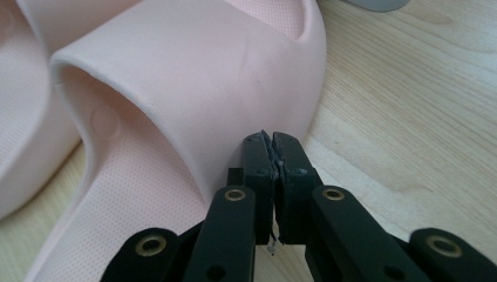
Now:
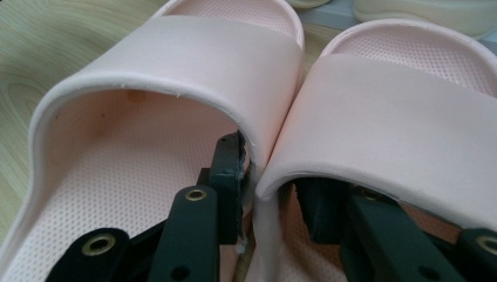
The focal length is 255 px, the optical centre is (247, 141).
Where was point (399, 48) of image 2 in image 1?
out of view
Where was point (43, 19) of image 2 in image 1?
out of view
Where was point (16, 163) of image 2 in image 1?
out of view
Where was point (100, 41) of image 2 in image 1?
out of view
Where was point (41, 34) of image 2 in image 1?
out of view
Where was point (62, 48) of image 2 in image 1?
out of view
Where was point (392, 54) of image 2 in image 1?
out of view
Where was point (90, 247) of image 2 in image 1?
on the gripper
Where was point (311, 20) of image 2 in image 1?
out of view
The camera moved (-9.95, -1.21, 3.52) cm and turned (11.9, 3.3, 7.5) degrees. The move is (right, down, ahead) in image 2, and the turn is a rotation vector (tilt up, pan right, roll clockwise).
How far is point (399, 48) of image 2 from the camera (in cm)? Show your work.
In image 1: out of view, so can't triangulate
Depth ≈ 12.5 cm
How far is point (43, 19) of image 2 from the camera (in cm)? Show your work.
In image 1: out of view, so can't triangulate
Depth ≈ 28.7 cm
